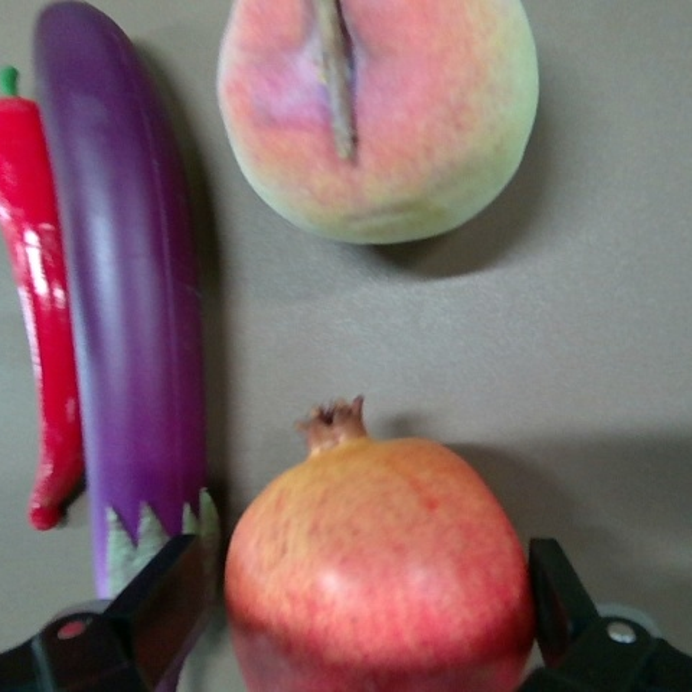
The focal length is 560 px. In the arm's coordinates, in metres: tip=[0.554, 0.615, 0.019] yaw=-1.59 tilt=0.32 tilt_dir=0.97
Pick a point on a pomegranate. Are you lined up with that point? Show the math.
Pomegranate: at (376, 575)
Going straight down, the gripper lands at: (370, 551)
Offset right in the image: about 0.016 m
Offset up in the image: about 0.008 m (measured in the arm's xy plane; from this camera angle, the point appears below the landing spot)
Image right, in the arm's axes = (cos(yaw), sin(yaw)) = (cos(-1.59), sin(-1.59)) = (-0.019, -1.000)
Image up, in the arm's axes = (-sin(yaw), cos(yaw)) = (1.000, -0.019)
Move = offset right * image right + offset up * image up = 0.016 * (-0.019, -1.000) + 0.008 * (1.000, -0.019) = (0.008, -0.016) m
New position = tip + move = (0.554, 0.615) + (0.008, -0.016) = (0.562, 0.599) m
Distance to move = sqrt(0.008^2 + (-0.016)^2) = 0.018 m
Lined up (within 0.02 m)? 0.018 < 0.02, so yes
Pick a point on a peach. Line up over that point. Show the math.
Peach: at (379, 116)
Going straight down, the gripper lands at: (370, 551)
Offset right in the image: about 0.018 m
Offset up in the image: about 0.108 m
Image right, in the arm's axes = (cos(yaw), sin(yaw)) = (cos(-1.59), sin(-1.59)) = (-0.019, -1.000)
Image up, in the arm's axes = (-sin(yaw), cos(yaw)) = (1.000, -0.019)
Move = offset right * image right + offset up * image up = 0.018 * (-0.019, -1.000) + 0.108 * (1.000, -0.019) = (0.108, -0.020) m
New position = tip + move = (0.554, 0.615) + (0.108, -0.020) = (0.662, 0.595) m
Distance to move = sqrt(0.108^2 + (-0.020)^2) = 0.110 m
Lined up before moving (within 0.02 m)? 0.110 >= 0.02, so no
